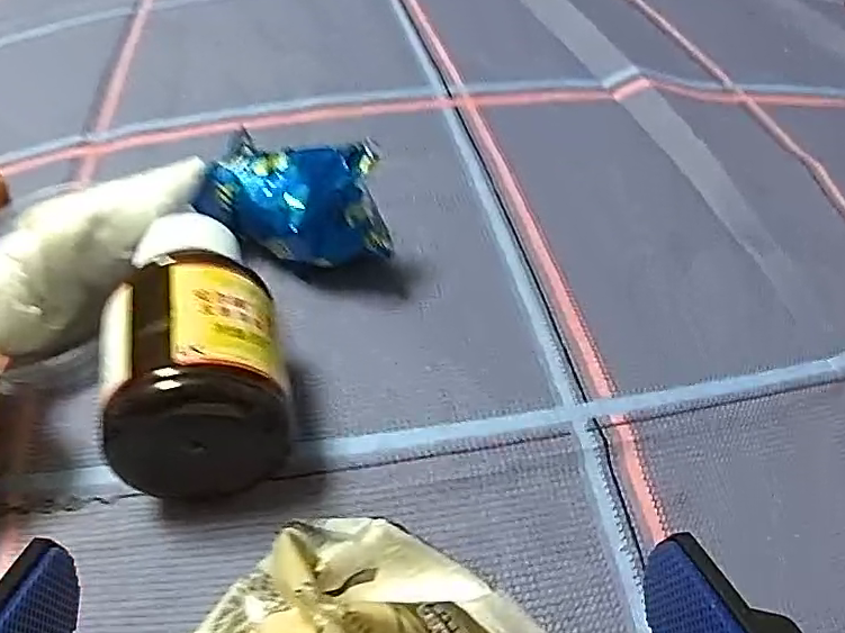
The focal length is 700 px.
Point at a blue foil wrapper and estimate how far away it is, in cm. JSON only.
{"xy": [306, 199], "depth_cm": 18.8}
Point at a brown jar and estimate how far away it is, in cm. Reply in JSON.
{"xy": [194, 368], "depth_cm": 13.6}
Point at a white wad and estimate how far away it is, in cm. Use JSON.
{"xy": [70, 267], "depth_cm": 17.4}
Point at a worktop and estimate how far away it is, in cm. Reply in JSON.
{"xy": [756, 199], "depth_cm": 23.3}
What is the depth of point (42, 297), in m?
0.173
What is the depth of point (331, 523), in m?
0.135
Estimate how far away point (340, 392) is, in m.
0.184
